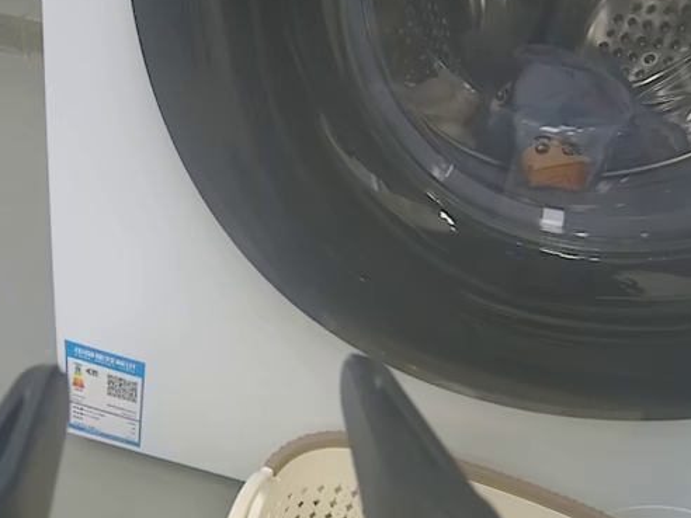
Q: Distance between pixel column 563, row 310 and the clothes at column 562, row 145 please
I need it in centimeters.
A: approximately 11.5 cm
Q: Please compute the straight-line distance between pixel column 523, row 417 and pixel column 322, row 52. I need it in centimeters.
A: approximately 28.3 cm
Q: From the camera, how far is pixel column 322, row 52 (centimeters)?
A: approximately 35.2 cm
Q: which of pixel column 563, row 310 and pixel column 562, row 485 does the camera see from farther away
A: pixel column 562, row 485
